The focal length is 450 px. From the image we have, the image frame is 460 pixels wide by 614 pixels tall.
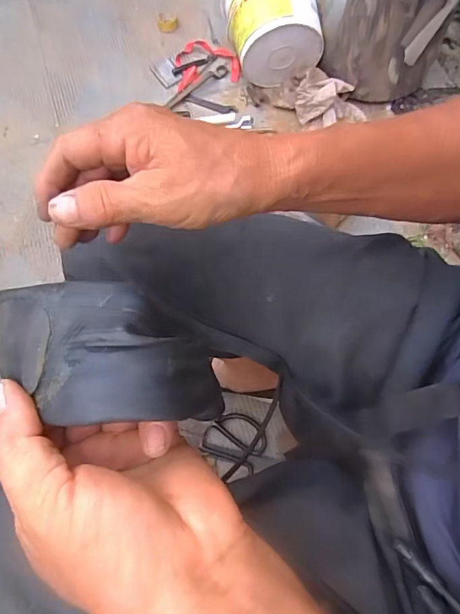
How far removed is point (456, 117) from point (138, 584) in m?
0.308

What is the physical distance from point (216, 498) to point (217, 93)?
3.311 ft

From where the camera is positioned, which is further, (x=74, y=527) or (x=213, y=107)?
(x=213, y=107)

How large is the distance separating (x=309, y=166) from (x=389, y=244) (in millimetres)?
167

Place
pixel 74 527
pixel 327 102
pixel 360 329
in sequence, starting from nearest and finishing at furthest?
pixel 74 527, pixel 360 329, pixel 327 102

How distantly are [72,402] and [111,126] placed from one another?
140 millimetres

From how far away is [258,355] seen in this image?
1.308 feet

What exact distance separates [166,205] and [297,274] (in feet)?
0.522

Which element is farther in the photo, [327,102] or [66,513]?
[327,102]

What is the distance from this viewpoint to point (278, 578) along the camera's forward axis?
18.6cm

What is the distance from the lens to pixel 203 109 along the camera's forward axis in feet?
3.246

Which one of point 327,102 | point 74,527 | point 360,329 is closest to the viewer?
point 74,527

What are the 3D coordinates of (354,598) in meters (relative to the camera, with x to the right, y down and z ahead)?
(0.075, 0.175, 0.280)

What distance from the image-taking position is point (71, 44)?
3.371 feet

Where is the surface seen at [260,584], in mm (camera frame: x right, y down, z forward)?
(11, 105, 175)

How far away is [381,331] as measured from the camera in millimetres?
370

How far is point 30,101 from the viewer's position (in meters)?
1.008

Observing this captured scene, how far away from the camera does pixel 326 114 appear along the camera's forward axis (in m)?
0.909

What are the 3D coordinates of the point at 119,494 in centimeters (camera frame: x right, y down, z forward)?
(-4.0, 6.8, 16.6)

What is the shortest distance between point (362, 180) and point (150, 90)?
90.8 cm

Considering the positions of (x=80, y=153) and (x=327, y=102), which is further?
(x=327, y=102)

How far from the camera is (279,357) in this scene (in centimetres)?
39.8

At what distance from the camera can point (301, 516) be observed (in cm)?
32.6
